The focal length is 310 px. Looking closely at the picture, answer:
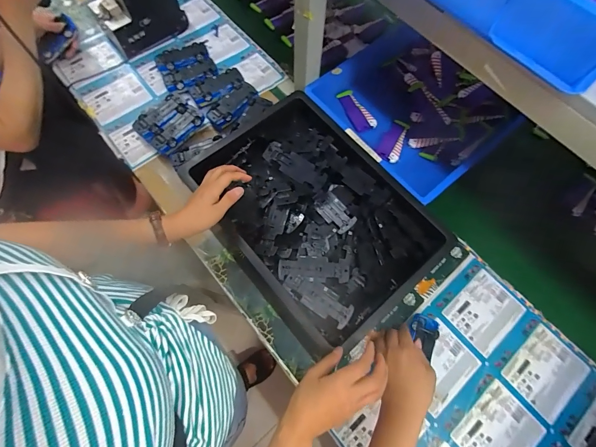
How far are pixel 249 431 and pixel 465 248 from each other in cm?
106.0

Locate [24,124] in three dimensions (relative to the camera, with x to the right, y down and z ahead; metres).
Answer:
(-0.576, -0.209, 0.672)

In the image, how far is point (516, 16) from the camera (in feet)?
1.098

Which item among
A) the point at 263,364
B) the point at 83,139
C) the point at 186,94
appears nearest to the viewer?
the point at 186,94

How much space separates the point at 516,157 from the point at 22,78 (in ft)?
3.502

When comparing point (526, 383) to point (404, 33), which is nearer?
point (526, 383)

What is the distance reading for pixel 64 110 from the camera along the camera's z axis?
0.904m

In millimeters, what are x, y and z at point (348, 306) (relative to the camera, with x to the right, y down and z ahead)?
(88, 142, 536)

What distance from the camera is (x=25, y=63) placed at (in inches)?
24.69

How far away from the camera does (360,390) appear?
40.4 centimetres

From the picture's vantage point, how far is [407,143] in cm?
73.1

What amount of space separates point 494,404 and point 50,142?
1.289 m

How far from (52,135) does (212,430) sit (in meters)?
0.988

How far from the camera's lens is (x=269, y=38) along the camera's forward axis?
0.829 meters

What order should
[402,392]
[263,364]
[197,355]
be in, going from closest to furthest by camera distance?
[197,355]
[402,392]
[263,364]

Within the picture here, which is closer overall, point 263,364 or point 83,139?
point 83,139

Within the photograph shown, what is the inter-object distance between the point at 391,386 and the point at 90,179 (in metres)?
1.050

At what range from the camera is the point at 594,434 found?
0.534 metres

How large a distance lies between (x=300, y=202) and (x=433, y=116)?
0.409 meters

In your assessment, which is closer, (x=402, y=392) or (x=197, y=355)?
(x=197, y=355)

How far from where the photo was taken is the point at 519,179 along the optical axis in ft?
2.335

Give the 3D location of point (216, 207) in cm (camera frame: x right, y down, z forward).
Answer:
(-12.5, -2.5, 48.6)

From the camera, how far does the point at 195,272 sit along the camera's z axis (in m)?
0.879
